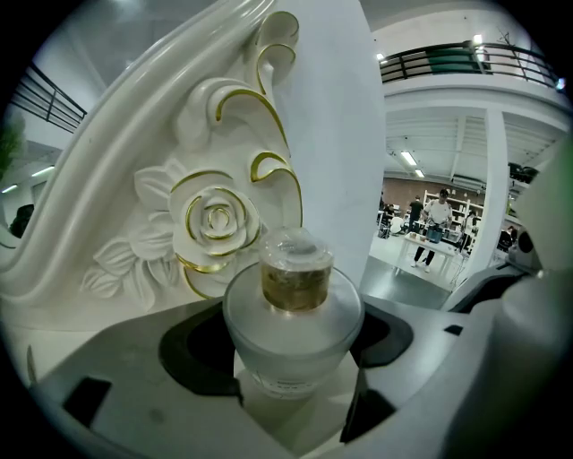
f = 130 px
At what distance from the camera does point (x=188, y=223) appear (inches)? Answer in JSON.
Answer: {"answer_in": 2.6}
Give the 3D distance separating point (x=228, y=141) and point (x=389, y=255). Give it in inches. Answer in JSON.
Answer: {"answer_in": 123.5}
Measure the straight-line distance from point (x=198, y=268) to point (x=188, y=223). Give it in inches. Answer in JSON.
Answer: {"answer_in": 1.2}
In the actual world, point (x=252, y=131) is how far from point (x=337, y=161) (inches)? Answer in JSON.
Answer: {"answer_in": 6.7}
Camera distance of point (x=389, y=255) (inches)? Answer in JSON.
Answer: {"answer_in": 93.1}
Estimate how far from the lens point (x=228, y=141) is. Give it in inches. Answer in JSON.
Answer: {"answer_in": 3.4}
